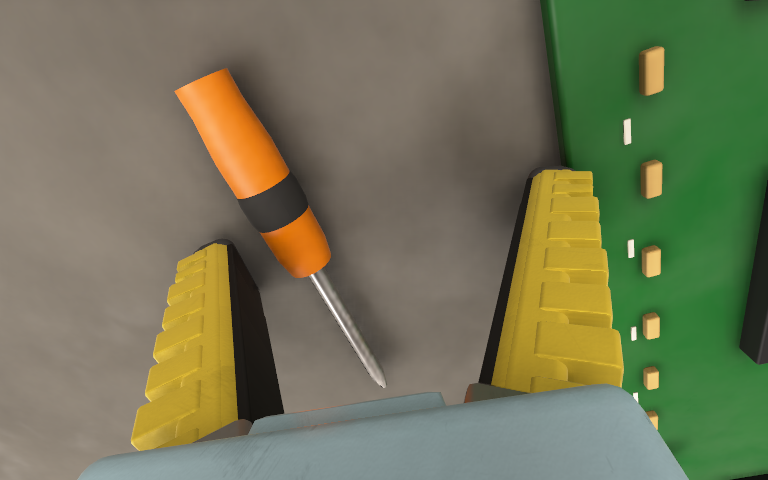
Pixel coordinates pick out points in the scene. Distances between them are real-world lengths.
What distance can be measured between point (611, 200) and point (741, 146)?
1.56 inches

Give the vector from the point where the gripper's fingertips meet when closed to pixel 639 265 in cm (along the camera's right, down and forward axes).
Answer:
(9.7, 1.1, -0.1)

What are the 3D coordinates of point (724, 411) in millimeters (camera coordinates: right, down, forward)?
(169, 85, 184)

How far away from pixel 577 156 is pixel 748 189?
0.200 feet

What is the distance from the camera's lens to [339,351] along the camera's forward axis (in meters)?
0.174

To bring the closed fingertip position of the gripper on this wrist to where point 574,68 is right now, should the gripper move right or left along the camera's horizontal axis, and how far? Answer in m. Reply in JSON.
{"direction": "right", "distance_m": 0.055}

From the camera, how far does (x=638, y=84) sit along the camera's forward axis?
107mm

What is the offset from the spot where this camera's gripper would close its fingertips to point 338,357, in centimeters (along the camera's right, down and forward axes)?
(-2.0, 5.7, 3.6)

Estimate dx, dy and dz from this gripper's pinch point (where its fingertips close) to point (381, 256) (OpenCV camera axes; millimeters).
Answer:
(0, 8, 7)

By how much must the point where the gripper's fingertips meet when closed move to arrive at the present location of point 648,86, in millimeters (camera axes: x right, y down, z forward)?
(75, -42, -37)

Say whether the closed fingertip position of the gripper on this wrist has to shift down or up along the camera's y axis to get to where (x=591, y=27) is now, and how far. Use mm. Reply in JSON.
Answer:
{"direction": "up", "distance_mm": 56}

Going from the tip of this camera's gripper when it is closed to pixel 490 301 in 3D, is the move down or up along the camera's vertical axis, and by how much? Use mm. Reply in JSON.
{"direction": "down", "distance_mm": 27}

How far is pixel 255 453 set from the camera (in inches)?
1.96

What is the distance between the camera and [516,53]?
11.0 centimetres

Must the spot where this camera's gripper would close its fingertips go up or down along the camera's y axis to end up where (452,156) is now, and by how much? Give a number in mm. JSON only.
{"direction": "up", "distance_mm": 27}

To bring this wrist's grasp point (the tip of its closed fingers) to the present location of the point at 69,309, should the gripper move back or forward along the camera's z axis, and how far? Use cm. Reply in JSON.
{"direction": "forward", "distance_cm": 2.1}

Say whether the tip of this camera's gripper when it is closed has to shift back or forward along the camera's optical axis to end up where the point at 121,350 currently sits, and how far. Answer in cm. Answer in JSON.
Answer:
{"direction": "forward", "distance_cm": 3.4}

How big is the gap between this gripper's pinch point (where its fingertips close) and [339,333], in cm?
5.5

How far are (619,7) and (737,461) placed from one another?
0.833 feet

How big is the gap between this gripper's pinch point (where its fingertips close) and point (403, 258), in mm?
14
